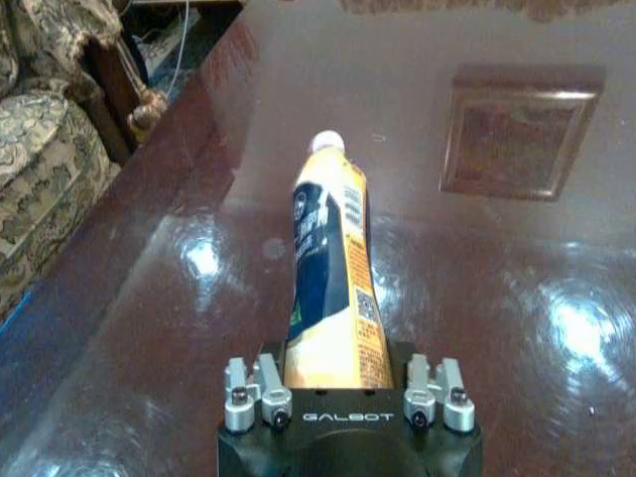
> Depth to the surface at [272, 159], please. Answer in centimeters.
37.1 cm
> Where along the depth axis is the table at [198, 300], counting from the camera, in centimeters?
28.1 cm
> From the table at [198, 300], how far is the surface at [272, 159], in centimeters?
14.9 cm
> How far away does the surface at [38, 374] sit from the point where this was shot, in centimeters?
26.3 cm
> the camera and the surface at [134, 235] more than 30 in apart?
No
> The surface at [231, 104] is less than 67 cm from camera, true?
Yes
